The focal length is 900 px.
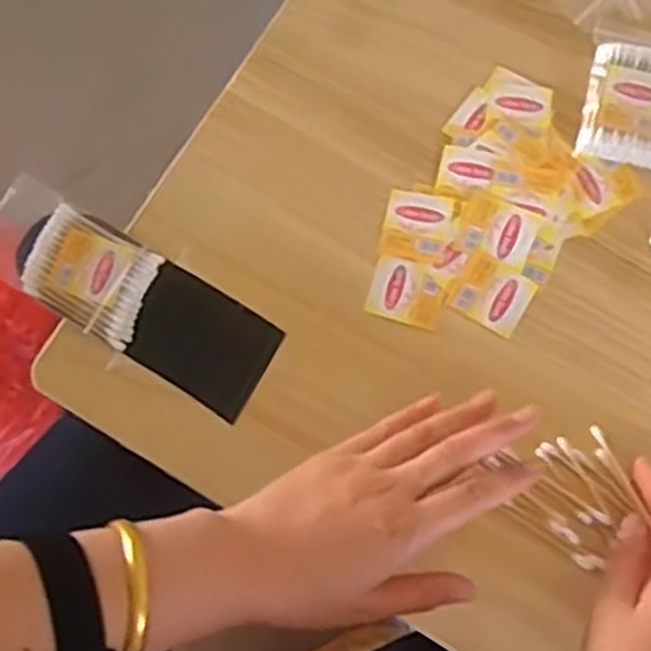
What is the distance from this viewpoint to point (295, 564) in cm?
42.4

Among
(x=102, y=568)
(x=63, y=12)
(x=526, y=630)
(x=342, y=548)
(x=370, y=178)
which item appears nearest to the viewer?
(x=102, y=568)

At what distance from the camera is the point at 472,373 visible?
53.9cm

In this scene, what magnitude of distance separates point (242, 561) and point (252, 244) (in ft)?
0.92

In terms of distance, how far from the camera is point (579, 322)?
1.768ft

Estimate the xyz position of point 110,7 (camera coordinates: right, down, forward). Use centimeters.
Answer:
(-30.8, -45.7, 126.4)

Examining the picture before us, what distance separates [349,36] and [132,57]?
79.0cm

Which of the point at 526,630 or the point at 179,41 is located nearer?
the point at 526,630

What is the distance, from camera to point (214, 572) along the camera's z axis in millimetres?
413

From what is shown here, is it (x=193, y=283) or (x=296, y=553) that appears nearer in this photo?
(x=296, y=553)

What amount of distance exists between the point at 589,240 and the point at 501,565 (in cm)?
20.0

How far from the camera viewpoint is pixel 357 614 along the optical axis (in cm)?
43.2

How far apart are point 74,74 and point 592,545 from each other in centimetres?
103.3

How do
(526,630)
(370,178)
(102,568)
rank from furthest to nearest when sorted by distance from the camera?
(370,178), (526,630), (102,568)

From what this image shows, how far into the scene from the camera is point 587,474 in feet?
1.67

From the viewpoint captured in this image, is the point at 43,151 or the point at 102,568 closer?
the point at 102,568

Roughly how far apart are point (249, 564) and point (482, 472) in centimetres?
13.0

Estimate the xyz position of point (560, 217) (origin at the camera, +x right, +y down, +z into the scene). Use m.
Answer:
(0.142, -0.066, 0.550)

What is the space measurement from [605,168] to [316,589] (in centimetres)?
31.2

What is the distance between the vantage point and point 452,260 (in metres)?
0.54

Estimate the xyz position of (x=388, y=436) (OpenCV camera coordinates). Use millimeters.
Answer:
(33, 59, 477)

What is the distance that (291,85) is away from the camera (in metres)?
0.59

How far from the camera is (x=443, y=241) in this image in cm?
54.9
